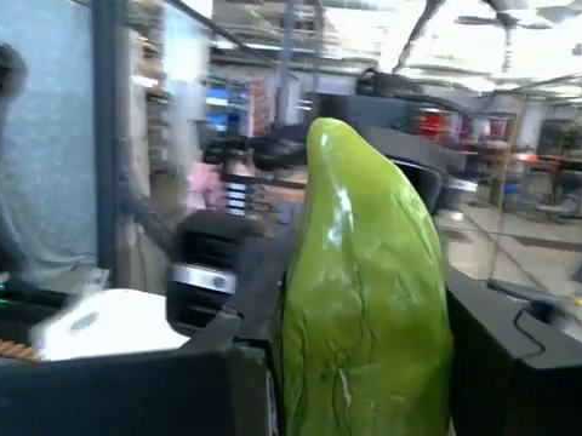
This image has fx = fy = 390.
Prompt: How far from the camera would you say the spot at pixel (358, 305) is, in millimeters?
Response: Looks like 77 mm.

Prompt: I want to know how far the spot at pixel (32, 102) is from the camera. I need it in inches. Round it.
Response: Somewhere near 26 in.

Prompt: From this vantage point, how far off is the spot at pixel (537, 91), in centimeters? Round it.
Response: The depth is 429 cm.

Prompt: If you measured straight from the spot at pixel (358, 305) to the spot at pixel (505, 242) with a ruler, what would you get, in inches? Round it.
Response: About 176 in, straight-line.

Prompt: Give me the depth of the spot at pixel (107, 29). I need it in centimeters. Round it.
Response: Around 53 cm.

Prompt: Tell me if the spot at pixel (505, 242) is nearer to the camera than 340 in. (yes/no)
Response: Yes

